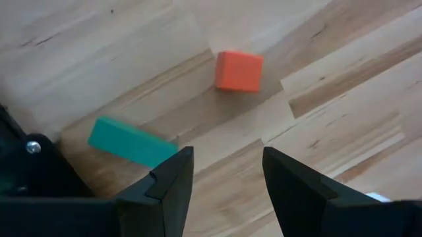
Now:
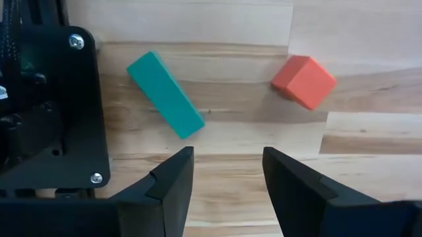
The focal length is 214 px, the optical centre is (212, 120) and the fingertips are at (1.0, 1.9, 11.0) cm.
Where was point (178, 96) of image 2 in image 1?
[143, 140]
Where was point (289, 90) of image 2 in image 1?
[226, 88]
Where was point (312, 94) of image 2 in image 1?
[248, 80]
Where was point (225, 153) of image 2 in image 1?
[213, 162]
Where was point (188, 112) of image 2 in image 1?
[159, 148]
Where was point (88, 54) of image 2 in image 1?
[48, 150]
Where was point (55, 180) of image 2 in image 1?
out of view
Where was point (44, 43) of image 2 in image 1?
[10, 162]
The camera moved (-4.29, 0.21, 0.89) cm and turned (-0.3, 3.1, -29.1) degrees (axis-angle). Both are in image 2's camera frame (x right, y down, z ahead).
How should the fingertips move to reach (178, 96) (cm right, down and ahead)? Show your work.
In image 1: (143, 140)
Lens distortion: small
With the camera's turn undone = (143, 140) rotated by (0.3, -3.1, 29.1) degrees = (130, 100)
Shift in x = 130 - 178 = -48 px
Pixels from centre = 130 - 212 = -82 px
Depth = (focal length · move right - pixels from centre · move ahead) / shift = (214 · (-4.29) - (-82) · 0.89) / (-48) = (-918.06 - (-72.98)) / (-48) = -845.08 / (-48) = 17.6 cm
Right of the camera = (x - centre x) · depth / focal length = (178 - 212) · 17.6 / 214 = -2.8 cm
Down from the camera = (y - centre y) · depth / focal length = (96 - 120) · 17.6 / 214 = -2.0 cm
Offset = (right, down, depth) - fingertips = (-2.8, -2.0, 17.6) - (1.0, 1.9, 11.0) = (-3.8, -3.9, 6.6) cm
Between the fingers? no
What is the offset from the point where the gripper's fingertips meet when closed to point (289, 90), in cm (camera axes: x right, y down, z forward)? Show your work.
In image 1: (226, 88)
Lens distortion: small
With the camera's turn undone = (226, 88) rotated by (0.3, -3.1, 29.1) degrees = (229, 95)
Shift in x = 229 - 289 = -60 px
Pixels from centre = 229 - 212 = 17 px
Depth = (focal length · move right - pixels from centre · move ahead) / shift = (214 · (-4.29) - 17 · 0.89) / (-60) = (-918.06 - 15.13) / (-60) = -933.19 / (-60) = 15.6 cm
Right of the camera = (x - centre x) · depth / focal length = (289 - 212) · 15.6 / 214 = 5.6 cm
Down from the camera = (y - centre y) · depth / focal length = (90 - 120) · 15.6 / 214 = -2.2 cm
Offset = (right, down, depth) - fingertips = (5.6, -2.2, 15.6) - (1.0, 1.9, 11.0) = (4.6, -4.1, 4.6) cm
Between the fingers? no
